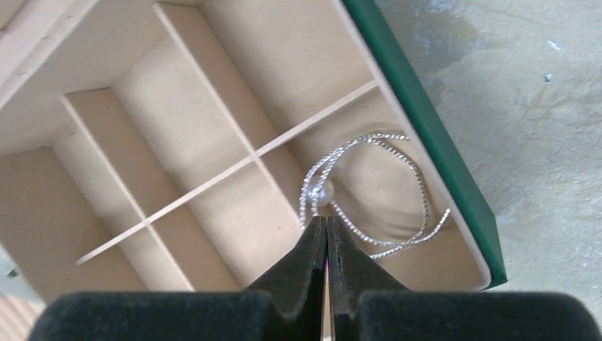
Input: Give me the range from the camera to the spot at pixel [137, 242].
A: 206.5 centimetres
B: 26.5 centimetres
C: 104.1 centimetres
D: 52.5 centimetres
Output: B: 26.5 centimetres
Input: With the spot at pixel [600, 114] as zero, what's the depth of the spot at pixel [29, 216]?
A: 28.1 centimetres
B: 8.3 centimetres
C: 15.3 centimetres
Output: B: 8.3 centimetres
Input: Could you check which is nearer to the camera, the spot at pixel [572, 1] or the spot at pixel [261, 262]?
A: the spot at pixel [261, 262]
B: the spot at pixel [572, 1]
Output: B: the spot at pixel [572, 1]
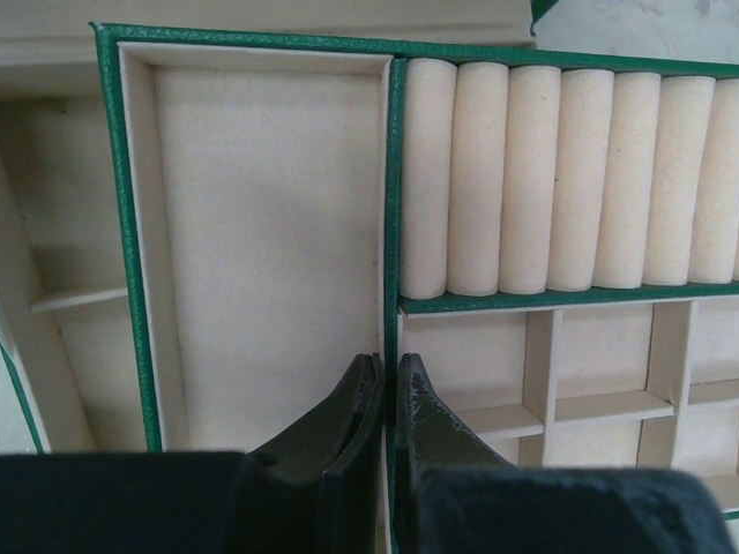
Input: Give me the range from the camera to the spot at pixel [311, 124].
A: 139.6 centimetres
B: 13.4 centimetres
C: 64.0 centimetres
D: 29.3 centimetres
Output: B: 13.4 centimetres
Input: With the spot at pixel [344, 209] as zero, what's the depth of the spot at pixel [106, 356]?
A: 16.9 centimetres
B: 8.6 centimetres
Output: B: 8.6 centimetres
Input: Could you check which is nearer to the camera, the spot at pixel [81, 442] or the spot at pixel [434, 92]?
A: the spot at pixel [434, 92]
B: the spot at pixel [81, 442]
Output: A: the spot at pixel [434, 92]
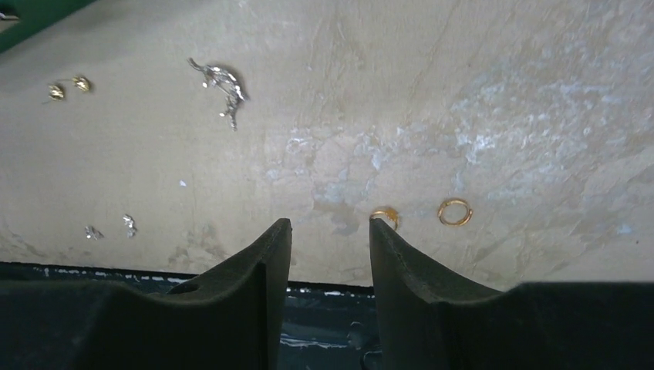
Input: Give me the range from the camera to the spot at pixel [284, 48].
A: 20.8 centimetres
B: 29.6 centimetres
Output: A: 20.8 centimetres
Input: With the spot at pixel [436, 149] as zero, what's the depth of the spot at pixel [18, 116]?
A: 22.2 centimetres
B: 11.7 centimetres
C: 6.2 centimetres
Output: C: 6.2 centimetres
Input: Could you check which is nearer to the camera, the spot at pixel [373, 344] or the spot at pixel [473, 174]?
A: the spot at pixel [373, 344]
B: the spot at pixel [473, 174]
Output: B: the spot at pixel [473, 174]
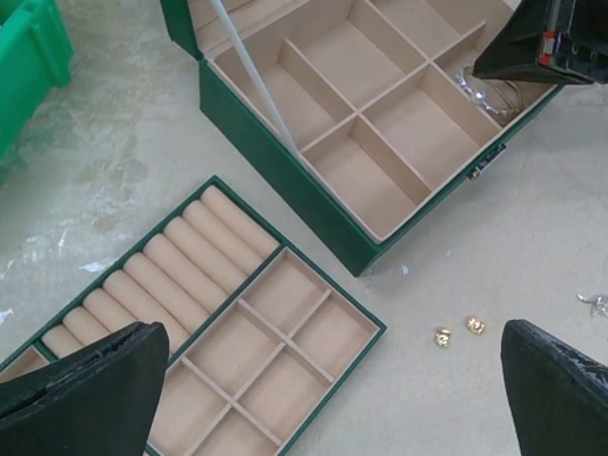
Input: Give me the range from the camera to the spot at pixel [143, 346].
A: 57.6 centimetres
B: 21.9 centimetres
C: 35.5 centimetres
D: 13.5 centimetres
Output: D: 13.5 centimetres
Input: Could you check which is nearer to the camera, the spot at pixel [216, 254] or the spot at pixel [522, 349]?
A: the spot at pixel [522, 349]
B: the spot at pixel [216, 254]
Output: A: the spot at pixel [522, 349]
